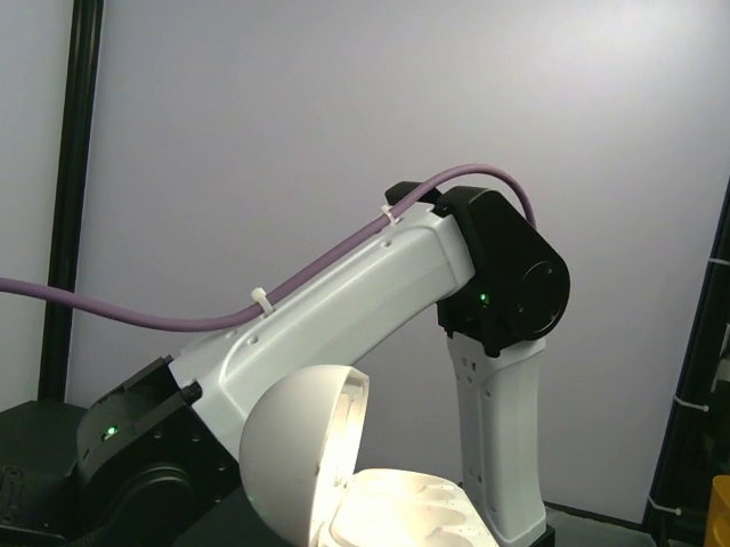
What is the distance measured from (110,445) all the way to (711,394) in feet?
2.49

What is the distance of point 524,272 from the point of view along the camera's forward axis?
313 millimetres

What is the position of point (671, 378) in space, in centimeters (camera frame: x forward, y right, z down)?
(69.2, 44.9, 15.5)

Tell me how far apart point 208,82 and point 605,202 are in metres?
0.63

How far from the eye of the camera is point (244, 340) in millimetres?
264

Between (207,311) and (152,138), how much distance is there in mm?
292

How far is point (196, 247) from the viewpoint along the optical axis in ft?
2.68

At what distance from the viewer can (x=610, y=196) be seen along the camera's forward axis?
68.4 centimetres

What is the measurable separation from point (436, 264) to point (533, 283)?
7.2 cm

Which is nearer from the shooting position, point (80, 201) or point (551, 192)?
point (551, 192)

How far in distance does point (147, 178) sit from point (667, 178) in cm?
79.3

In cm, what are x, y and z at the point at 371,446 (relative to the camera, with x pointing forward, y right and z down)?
(76.5, 1.1, 26.7)

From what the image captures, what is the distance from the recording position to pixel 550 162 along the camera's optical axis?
2.282 feet

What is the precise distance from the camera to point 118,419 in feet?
0.80

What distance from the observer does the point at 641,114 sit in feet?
2.19

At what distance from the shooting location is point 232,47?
2.549 ft

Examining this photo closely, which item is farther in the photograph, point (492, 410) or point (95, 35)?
point (95, 35)

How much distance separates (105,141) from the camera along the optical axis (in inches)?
33.00

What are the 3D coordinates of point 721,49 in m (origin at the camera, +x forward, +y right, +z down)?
(0.640, 0.486, -0.306)

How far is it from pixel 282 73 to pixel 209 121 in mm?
139

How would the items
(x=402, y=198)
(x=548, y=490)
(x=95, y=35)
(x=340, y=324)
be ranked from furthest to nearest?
(x=95, y=35) → (x=548, y=490) → (x=402, y=198) → (x=340, y=324)

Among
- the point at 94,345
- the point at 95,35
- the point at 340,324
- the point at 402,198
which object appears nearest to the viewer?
the point at 340,324

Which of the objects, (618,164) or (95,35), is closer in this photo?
(618,164)
